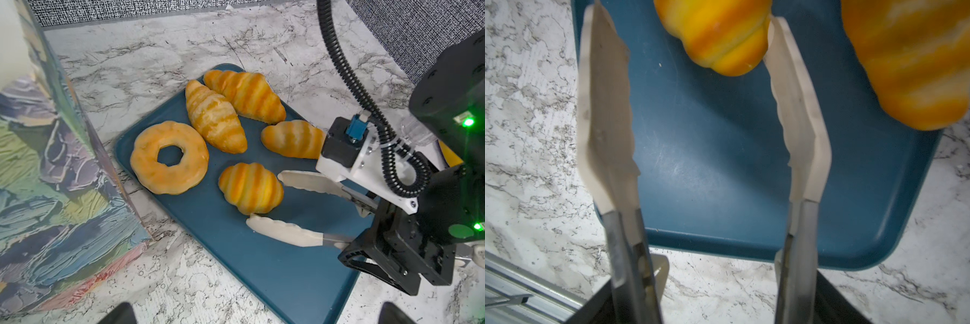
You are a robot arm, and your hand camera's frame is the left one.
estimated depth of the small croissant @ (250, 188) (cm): 34
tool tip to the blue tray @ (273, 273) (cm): 26
